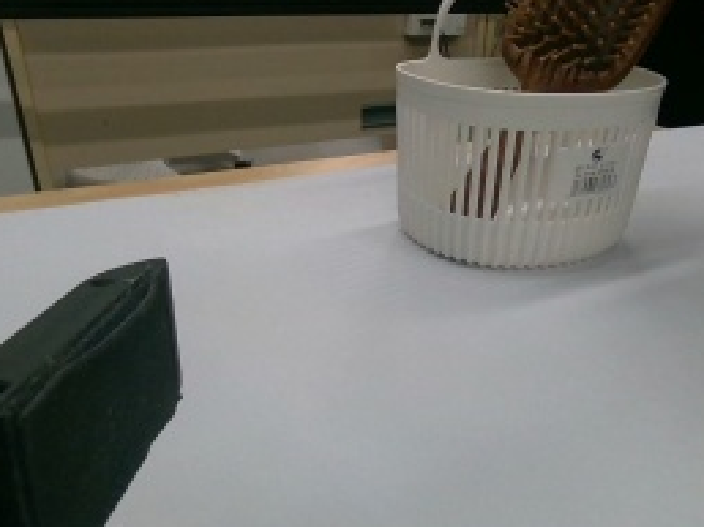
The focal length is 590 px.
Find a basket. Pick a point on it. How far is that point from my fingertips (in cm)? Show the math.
Where the fingertips would meet: pixel (436, 285), depth ≈ 11.4 cm
Basket: pixel (519, 162), depth ≈ 30.8 cm
Forward = object depth - fingertip depth = 30.8 - 11.4 = 19.4 cm
Right of the fingertips ≈ 6.0 cm
Down from the fingertips ≈ -5.1 cm
Distance = √(forward² + right² + down²) = √(19.4² + 6.0² + (-5.1)²) = 20.9 cm
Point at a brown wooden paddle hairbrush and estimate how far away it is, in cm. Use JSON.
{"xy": [590, 1], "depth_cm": 33.5}
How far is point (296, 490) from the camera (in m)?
0.197
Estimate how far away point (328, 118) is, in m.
1.598
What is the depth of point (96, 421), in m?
0.069
